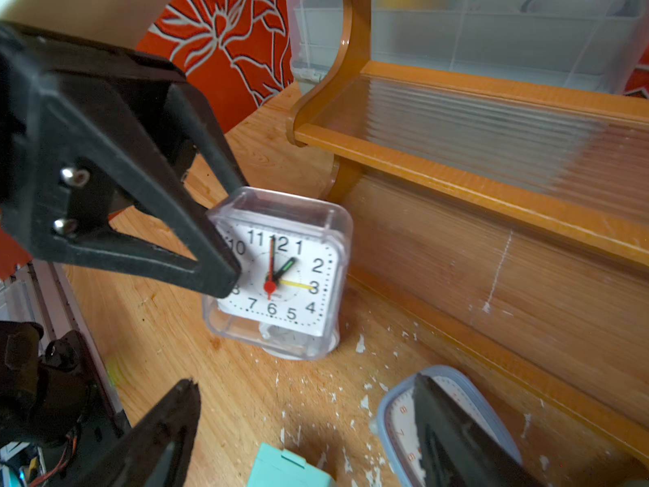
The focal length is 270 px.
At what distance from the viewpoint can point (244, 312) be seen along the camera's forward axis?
128mm

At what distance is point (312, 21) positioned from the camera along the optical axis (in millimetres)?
383

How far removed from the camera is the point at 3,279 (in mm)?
436

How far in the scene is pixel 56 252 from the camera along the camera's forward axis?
9.4cm

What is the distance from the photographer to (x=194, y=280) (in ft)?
0.331

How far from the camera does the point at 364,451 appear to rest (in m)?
0.259

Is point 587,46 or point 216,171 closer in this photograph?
point 216,171

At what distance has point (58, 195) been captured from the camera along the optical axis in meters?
0.086

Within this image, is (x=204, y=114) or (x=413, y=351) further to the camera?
(x=413, y=351)

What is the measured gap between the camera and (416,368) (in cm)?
29.2

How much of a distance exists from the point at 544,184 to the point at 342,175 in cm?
23.7

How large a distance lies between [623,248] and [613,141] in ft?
0.331

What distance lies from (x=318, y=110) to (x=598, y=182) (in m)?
0.232

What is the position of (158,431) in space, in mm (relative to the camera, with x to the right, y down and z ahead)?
(-44, 46, 69)

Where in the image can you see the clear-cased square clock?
(293, 273)

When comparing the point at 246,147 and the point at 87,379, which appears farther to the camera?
the point at 246,147

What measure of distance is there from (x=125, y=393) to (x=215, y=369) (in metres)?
0.112

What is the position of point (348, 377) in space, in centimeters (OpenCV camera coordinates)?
(2.4, 13.2, 29.4)
